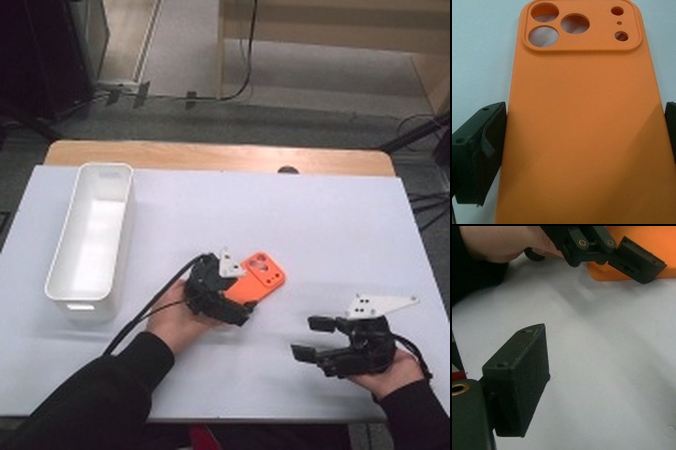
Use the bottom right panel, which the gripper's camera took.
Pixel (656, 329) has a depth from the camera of 16.1 cm.
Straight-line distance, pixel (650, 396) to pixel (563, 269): 16.9 cm.
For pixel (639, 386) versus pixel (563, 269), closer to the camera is pixel (639, 386).
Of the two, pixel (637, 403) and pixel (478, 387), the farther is pixel (637, 403).
